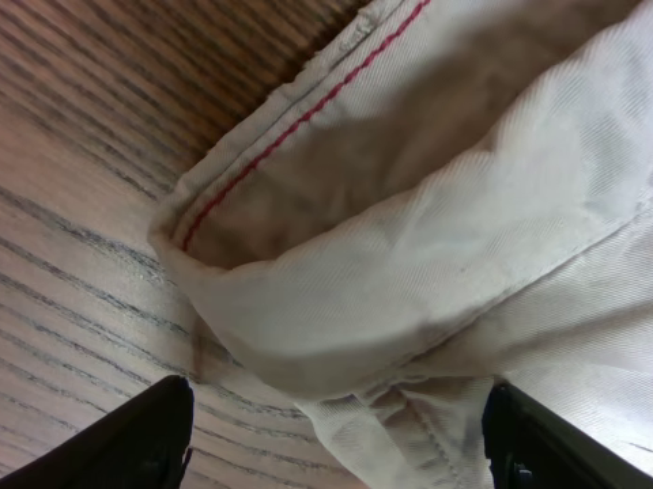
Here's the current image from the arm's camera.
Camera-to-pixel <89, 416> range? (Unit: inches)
approximately 4.2 inches

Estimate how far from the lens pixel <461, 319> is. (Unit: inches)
approximately 3.7 inches

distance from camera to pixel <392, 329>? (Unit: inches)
approximately 3.6 inches

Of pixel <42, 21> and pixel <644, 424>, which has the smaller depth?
pixel <42, 21>

